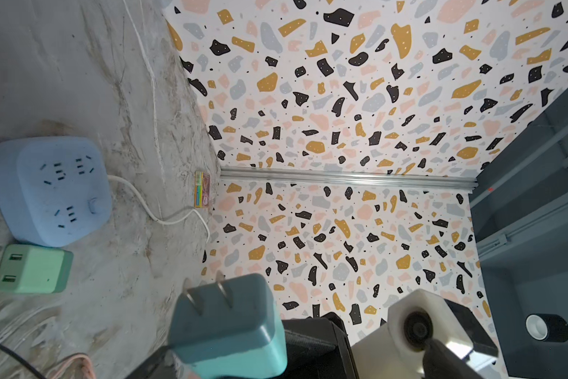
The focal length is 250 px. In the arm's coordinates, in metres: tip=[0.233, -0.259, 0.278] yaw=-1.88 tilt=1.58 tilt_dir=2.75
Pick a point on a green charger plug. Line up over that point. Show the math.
Green charger plug: at (35, 268)
Going straight down, the gripper lands at: (246, 354)
Offset right in the picture ≈ -0.076 m
Offset up in the picture ≈ -0.114 m (measured parallel to the ground, though from here the point appears above the landing spot)
Picture right, in the arm's axes = (cos(yaw), sin(yaw)) = (cos(-1.88), sin(-1.88)) = (-0.304, -0.953)
Picture up, in the arm's axes = (-sin(yaw), cos(yaw)) = (0.953, -0.304)
Move = offset right * picture right + offset up * picture up = -0.076 * (-0.304, -0.953) + (-0.114) * (0.953, -0.304) = (-0.086, 0.107) m
Goal = tip + move = (0.233, -0.259) + (-0.086, 0.107) = (0.147, -0.152) m
Distance to move = sqrt((-0.086)^2 + 0.107^2) = 0.137 m
Lined up to begin with (within 0.02 m)? 0.137 >= 0.02, so no
